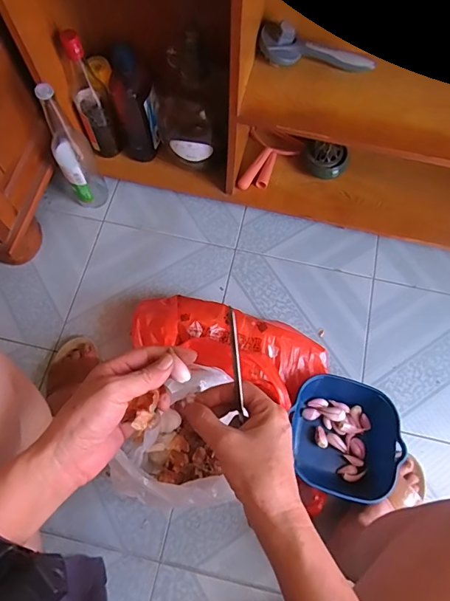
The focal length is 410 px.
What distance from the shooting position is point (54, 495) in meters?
0.31

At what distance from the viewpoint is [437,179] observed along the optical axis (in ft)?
2.80

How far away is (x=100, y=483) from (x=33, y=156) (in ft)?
2.01

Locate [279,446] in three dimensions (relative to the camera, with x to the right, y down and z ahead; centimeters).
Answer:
(4.3, 11.4, 32.4)

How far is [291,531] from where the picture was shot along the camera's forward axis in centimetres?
28.5

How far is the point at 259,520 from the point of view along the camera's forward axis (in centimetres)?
29.5

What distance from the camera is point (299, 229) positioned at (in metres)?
0.91

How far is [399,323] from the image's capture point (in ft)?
2.79

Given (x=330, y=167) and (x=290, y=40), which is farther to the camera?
(x=330, y=167)

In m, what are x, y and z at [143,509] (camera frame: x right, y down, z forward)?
(-0.141, 0.361, 0.716)

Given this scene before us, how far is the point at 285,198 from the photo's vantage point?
884mm

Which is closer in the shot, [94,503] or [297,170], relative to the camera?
[94,503]

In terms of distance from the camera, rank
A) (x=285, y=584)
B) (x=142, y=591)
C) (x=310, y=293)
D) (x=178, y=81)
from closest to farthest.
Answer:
(x=285, y=584)
(x=142, y=591)
(x=178, y=81)
(x=310, y=293)

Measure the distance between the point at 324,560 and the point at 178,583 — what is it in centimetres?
51.6

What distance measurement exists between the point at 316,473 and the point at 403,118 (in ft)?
2.00

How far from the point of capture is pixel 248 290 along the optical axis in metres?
0.86

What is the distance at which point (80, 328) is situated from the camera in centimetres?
82.3

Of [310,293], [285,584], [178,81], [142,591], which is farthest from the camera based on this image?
[310,293]

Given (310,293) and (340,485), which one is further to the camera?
(310,293)

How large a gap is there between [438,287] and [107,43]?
2.686 ft

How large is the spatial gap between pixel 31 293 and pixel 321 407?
618 millimetres

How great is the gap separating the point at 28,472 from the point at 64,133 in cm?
65.3

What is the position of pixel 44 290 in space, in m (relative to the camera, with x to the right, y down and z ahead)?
(-0.371, -0.020, 0.849)
